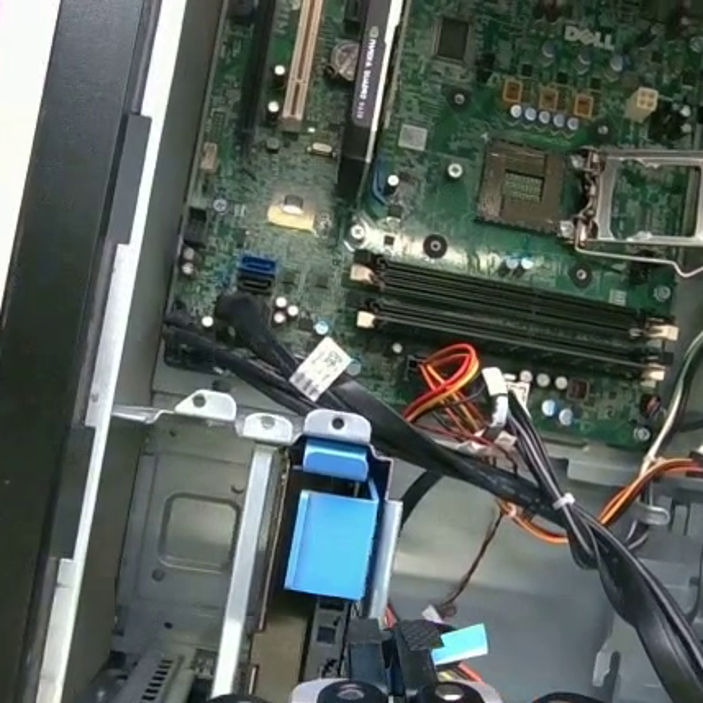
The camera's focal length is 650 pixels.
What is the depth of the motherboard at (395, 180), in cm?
31.5
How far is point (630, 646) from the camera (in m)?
0.275
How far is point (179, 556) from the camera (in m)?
0.315
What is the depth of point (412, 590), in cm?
32.8
